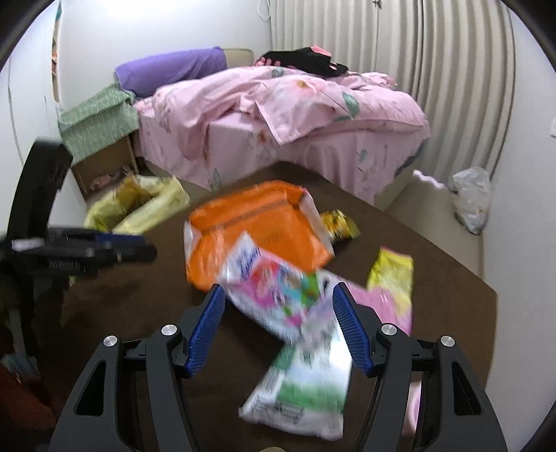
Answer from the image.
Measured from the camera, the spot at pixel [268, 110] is 0.391 m away.
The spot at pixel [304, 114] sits 0.346 m from the camera.
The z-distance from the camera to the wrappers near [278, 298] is 0.162 m.
